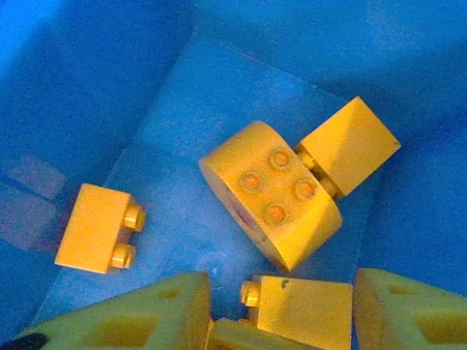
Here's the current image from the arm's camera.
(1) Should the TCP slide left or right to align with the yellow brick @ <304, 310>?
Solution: Right.
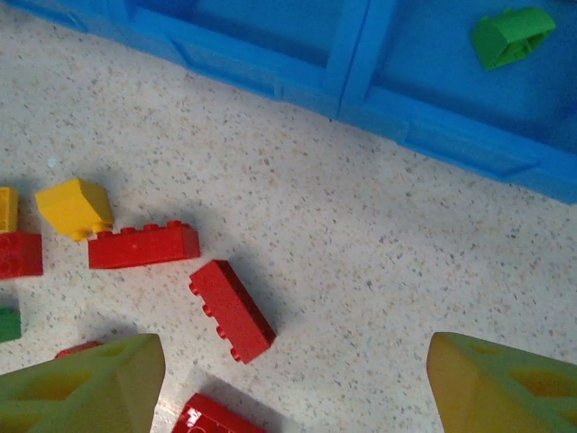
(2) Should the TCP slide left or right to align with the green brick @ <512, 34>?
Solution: Right.
